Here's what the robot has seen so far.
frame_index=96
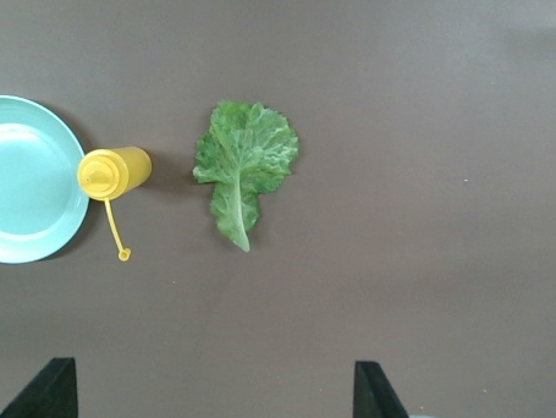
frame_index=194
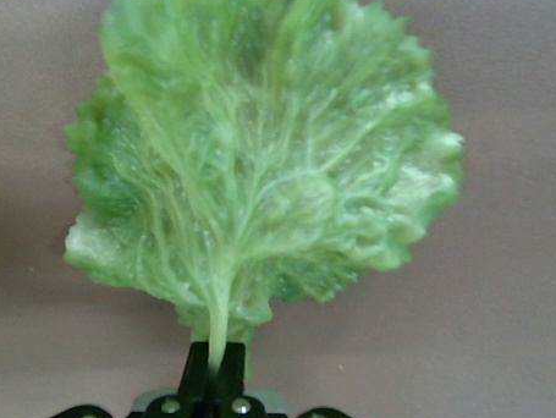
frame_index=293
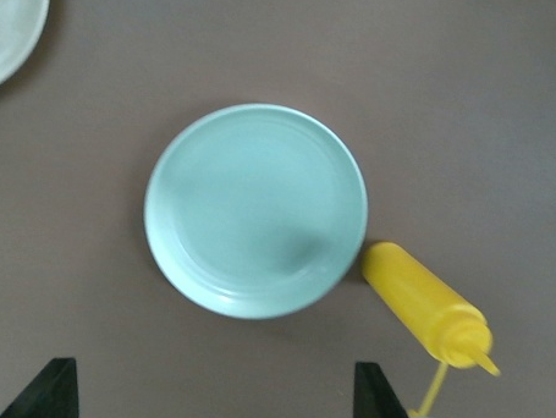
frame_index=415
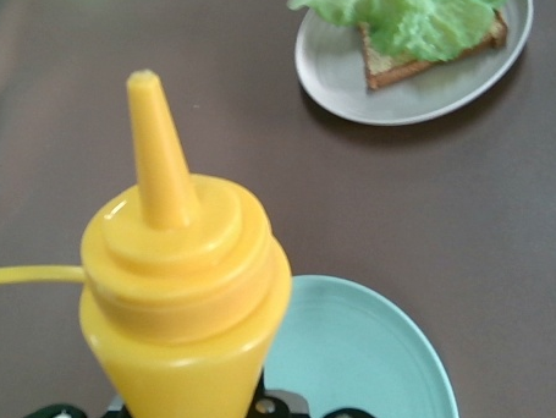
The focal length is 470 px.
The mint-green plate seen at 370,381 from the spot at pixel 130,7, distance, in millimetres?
about 571 mm

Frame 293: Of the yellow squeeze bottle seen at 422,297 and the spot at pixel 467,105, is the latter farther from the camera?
yes

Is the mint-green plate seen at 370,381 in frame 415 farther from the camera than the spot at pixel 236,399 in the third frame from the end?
yes

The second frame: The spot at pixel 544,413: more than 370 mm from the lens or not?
no

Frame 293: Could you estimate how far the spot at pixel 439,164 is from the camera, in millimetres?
about 463 mm

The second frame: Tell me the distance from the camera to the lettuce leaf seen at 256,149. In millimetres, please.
about 129 mm

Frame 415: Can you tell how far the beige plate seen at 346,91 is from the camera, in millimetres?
about 439 mm

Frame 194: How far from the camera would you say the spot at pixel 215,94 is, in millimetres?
about 124 mm

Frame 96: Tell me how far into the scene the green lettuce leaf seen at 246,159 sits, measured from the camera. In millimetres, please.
about 548 mm

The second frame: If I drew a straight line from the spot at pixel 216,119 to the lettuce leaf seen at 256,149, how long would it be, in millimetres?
about 13 mm

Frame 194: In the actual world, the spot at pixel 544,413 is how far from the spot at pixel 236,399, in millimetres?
about 162 mm

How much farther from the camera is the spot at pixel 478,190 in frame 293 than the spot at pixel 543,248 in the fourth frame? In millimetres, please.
146 mm

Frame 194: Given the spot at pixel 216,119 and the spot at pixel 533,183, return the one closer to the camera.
the spot at pixel 216,119

